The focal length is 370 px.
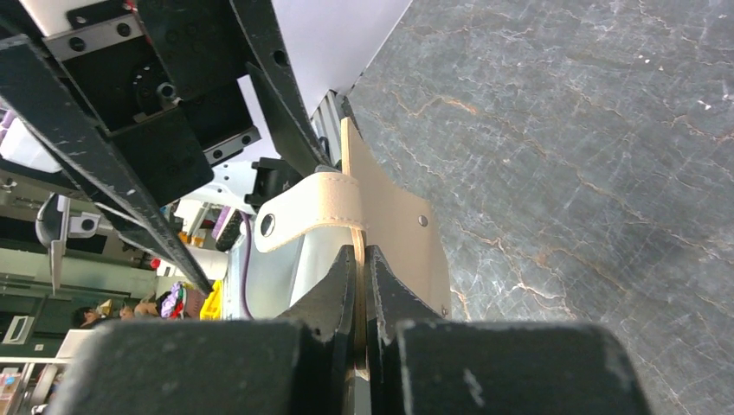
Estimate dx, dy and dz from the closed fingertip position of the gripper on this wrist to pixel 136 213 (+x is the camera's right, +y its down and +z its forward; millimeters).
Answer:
(-97, -15, 10)

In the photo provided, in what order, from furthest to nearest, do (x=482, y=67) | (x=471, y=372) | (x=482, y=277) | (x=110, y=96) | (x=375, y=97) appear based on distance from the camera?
(x=375, y=97) → (x=482, y=67) → (x=482, y=277) → (x=110, y=96) → (x=471, y=372)

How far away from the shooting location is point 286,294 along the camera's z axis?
2.218 ft

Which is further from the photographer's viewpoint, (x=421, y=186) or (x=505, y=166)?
(x=421, y=186)

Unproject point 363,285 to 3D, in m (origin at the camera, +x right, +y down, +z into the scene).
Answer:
(0.000, 0.022, 0.109)

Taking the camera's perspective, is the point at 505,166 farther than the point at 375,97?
No

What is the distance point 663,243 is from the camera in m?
0.246

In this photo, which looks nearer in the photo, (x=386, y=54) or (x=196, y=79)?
(x=196, y=79)

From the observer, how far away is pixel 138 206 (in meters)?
0.159

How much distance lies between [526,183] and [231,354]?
1.150ft

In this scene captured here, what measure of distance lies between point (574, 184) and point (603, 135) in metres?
0.044

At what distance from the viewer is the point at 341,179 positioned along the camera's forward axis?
0.137 m

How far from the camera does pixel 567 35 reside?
349 mm

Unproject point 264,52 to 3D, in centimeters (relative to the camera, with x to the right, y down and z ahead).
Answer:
(-5.1, -7.9, 18.7)

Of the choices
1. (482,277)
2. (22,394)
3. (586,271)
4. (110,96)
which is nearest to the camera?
(110,96)

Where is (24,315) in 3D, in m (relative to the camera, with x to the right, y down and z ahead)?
(-3.766, 1.175, 4.099)

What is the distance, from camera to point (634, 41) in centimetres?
29.8

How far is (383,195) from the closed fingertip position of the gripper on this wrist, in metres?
0.032

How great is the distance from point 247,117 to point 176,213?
1392 mm

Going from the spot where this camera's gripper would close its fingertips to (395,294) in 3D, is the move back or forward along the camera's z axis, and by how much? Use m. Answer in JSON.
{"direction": "back", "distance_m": 0.057}

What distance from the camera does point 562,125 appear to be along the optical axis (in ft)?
1.078

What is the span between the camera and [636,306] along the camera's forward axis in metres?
0.249

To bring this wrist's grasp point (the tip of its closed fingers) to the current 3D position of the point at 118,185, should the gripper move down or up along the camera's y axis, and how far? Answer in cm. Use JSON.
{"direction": "up", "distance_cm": 2.7}

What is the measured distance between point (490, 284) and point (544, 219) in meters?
0.076

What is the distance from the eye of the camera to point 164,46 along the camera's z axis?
7.03 inches

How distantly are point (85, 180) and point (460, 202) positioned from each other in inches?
12.79

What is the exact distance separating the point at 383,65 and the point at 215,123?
452mm
